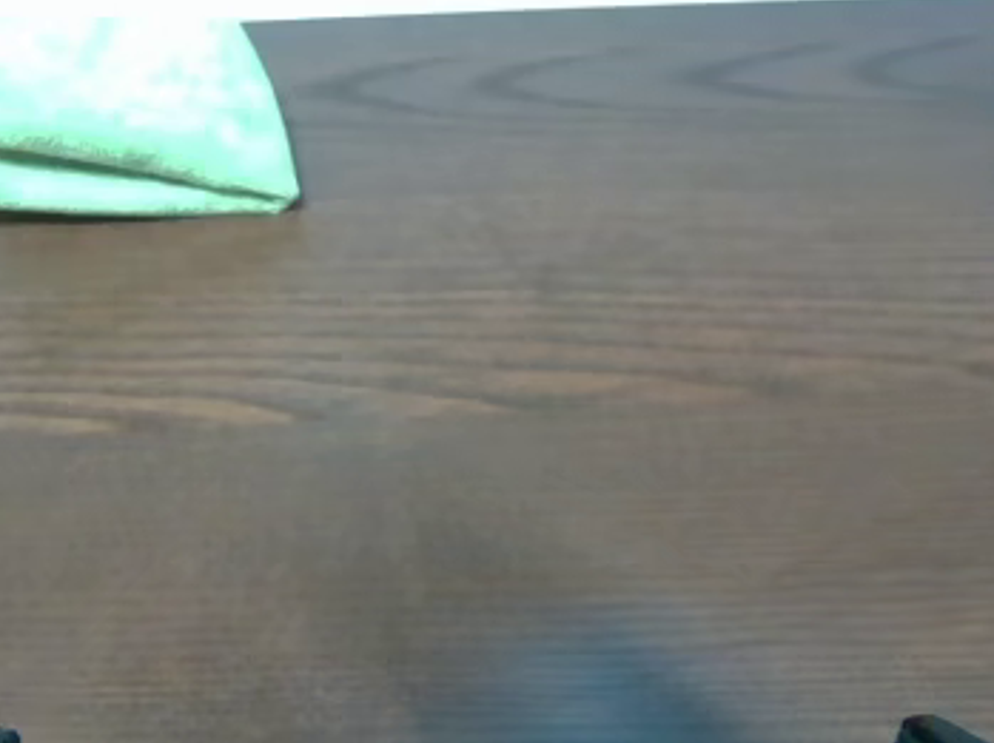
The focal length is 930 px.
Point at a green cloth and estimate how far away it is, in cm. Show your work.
Location: (106, 115)
Endpoints: (92, 21), (92, 212)
Size in pixels = 212 - 21 = 191 px
True size ≈ 8.1 cm
Depth = focal length * true size / size in pixels = 930 * 8.1 / 191 = 39.4 cm
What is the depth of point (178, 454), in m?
0.312
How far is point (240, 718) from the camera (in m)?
0.244
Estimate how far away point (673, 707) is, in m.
0.243
